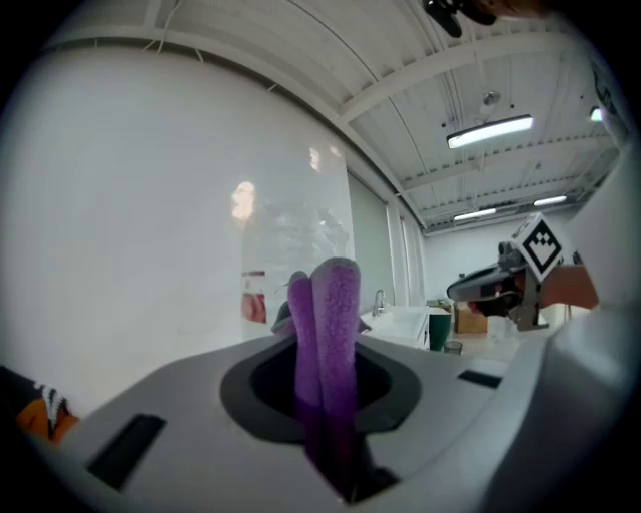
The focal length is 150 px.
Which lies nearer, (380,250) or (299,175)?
(299,175)

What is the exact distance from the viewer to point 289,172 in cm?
88.3

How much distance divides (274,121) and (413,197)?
10.135ft

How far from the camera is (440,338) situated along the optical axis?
143.6cm

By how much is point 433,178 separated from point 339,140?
1.78 m

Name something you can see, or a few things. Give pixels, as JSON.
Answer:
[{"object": "folded purple cloth", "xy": [331, 342]}]

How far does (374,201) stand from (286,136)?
1.67m

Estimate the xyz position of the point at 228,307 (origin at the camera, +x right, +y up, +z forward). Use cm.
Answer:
(-37.6, -21.2, 56.0)

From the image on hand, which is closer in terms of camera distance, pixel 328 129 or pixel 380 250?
pixel 328 129

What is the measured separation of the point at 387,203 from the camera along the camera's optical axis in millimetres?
2564

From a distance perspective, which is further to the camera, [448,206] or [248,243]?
[448,206]

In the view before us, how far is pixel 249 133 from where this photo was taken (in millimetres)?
705

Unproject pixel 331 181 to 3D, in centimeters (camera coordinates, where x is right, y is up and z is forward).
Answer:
(9.9, 61.8, 117.5)

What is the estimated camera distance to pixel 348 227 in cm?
123.8

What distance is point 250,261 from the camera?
30.2 centimetres

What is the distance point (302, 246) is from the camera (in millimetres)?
305

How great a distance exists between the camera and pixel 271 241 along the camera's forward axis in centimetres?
29.4

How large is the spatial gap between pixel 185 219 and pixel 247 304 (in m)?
0.49
